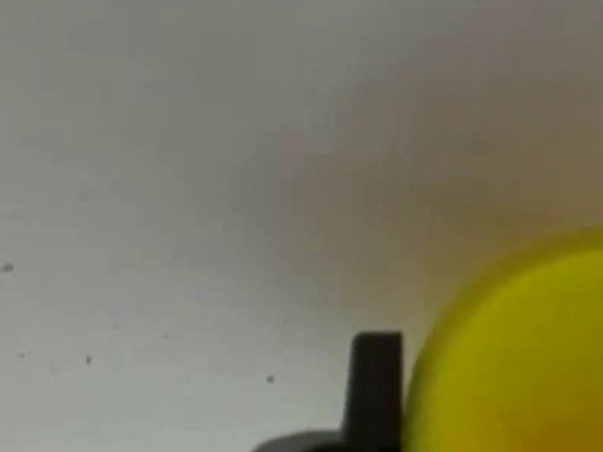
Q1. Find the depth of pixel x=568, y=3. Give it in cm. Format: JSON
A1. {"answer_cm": 17}

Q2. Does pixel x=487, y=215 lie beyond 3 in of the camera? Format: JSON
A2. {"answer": true}

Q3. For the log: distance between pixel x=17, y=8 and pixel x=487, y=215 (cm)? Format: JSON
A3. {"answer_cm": 8}

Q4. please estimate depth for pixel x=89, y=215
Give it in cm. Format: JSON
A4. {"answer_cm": 18}

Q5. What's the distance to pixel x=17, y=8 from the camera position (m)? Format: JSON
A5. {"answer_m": 0.18}

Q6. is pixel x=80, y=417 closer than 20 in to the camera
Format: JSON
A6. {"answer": true}

